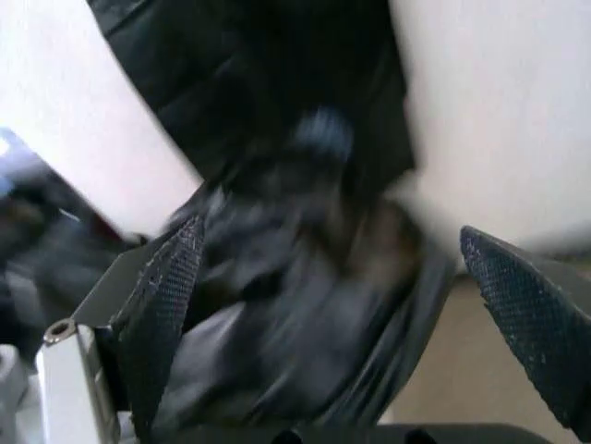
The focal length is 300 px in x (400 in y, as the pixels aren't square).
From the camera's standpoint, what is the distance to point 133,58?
13.75 inches

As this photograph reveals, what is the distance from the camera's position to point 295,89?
0.36 meters

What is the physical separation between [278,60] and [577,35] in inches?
12.37

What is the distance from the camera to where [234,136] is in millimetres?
415

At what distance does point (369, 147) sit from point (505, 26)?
0.555 ft

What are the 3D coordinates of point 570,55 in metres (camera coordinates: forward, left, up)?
(0.319, -0.301, 0.135)

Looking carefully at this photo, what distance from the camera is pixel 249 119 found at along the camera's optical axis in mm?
399

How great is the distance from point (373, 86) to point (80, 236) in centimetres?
72.8

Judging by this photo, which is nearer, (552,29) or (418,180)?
(552,29)

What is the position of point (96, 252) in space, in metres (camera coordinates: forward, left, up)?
(0.713, 0.466, -0.052)

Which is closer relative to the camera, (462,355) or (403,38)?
(403,38)

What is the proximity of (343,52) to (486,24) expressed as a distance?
0.15 m

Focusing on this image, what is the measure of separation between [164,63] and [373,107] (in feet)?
0.82

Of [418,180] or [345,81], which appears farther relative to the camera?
[418,180]

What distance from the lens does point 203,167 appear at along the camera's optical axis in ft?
1.42

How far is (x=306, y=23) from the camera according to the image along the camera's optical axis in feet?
1.01

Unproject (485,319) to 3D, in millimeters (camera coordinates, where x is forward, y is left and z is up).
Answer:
(580, -380, -142)

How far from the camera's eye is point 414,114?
40.2cm

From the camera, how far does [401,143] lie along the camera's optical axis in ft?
1.24

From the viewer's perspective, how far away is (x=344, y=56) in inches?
12.72

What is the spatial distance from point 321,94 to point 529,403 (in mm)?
507
